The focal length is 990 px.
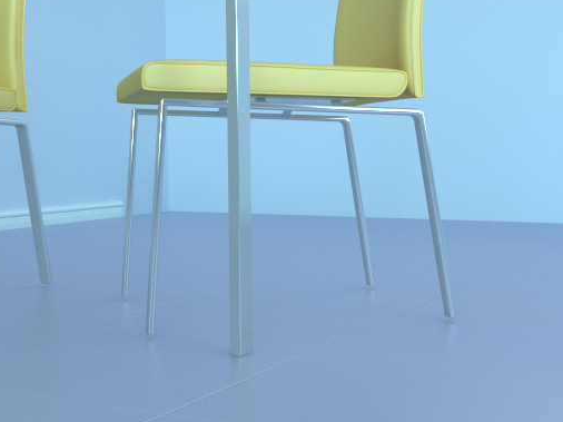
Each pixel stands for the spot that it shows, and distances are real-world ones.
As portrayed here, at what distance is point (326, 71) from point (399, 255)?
102 cm

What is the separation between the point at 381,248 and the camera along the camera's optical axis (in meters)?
2.51

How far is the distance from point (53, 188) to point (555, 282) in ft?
6.71

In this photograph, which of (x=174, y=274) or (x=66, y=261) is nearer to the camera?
(x=174, y=274)

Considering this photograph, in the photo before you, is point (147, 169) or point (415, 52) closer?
point (415, 52)

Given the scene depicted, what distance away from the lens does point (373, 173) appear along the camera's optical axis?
3595 millimetres

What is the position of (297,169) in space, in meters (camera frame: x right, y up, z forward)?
(0.06, 0.16, 3.75)

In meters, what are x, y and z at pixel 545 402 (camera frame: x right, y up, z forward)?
(0.27, -0.19, 1.01)

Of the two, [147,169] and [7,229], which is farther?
[147,169]

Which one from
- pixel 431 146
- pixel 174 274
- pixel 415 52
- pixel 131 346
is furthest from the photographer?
pixel 431 146

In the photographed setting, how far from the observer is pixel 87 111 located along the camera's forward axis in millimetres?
3587

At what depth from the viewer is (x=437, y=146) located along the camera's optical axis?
3.46 m

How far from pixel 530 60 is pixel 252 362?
235 centimetres

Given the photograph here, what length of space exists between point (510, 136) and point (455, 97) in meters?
0.24

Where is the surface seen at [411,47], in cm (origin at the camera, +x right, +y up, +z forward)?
(19, 24, 144)

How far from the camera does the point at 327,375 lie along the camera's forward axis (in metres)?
1.13

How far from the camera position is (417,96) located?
144cm

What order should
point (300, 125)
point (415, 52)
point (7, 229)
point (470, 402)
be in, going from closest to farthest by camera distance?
1. point (470, 402)
2. point (415, 52)
3. point (7, 229)
4. point (300, 125)

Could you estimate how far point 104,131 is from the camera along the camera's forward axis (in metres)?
3.68

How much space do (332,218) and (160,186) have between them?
2.24m

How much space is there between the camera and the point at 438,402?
1.01 m

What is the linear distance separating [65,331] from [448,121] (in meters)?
2.26

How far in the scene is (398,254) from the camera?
238 centimetres
